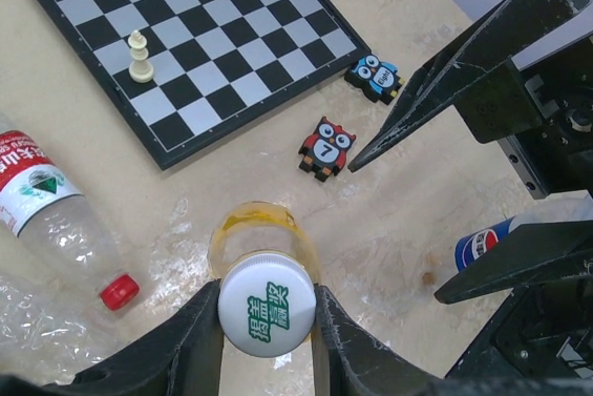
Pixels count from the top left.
Query: Which side edge of the image is the red cap near <119, 293> not nearer to than the white cap near <268, 298>, left or right?
Result: Right.
Query: Moving the orange-yellow bottle near <263, 256> and the red cap near <119, 293> only sideways so that one eclipses the other as seen from the camera, which does the eclipsing, the orange-yellow bottle near <263, 256> or the red cap near <119, 293>?
Result: The orange-yellow bottle.
Query: False or true: from the camera, it is false that the red cap near <119, 293> is right of the orange-yellow bottle near <263, 256>?
Result: True.
Query: With one ping from a sonar on the camera, would it pick up the echo off the white cap near <268, 298> before the one off the red cap near <119, 293>?
Result: Yes.
